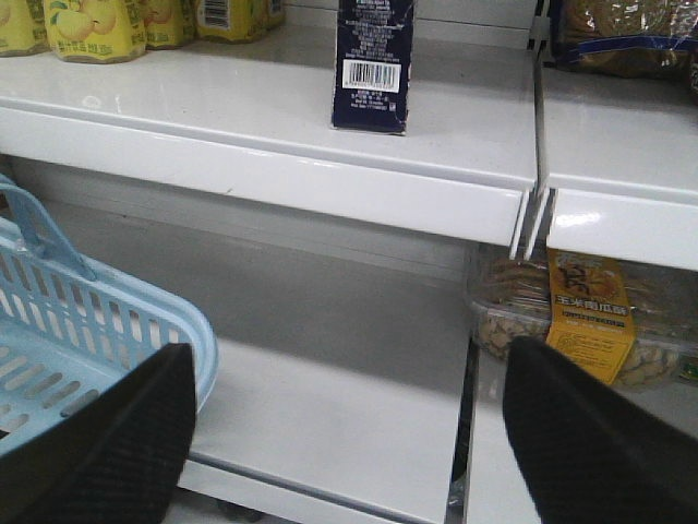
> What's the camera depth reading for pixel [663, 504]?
64 millimetres
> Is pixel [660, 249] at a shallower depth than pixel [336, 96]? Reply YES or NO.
YES
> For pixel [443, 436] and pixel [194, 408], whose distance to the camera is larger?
Pixel [443, 436]
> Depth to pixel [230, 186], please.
309 millimetres
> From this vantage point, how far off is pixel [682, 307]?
542 millimetres
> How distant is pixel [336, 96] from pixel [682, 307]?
437 millimetres
